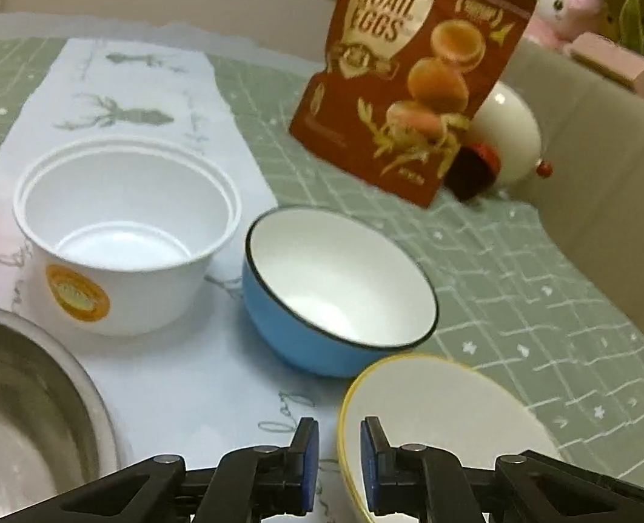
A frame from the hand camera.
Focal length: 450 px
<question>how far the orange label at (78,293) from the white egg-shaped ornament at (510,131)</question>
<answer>about 68.5 centimeters</answer>
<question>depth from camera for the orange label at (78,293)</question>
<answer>about 23.2 centimeters</answer>
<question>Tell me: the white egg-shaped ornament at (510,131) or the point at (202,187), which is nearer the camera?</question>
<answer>the point at (202,187)</answer>
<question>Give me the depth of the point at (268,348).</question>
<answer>about 31.2 centimeters</answer>
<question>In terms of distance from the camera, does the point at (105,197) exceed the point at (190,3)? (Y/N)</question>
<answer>N</answer>
